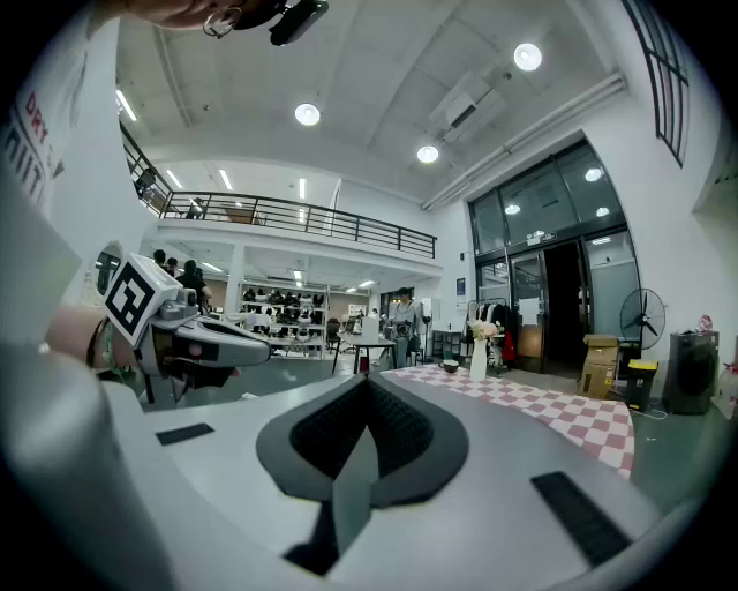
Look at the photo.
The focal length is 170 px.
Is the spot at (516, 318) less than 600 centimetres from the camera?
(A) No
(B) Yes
(B)
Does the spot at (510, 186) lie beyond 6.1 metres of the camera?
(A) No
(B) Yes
(A)
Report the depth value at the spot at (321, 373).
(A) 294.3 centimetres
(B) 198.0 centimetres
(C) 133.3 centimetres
(A)
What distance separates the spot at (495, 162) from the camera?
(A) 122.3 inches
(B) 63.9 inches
(A)
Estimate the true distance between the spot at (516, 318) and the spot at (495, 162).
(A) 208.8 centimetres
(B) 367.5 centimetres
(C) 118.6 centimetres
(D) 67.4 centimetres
(B)
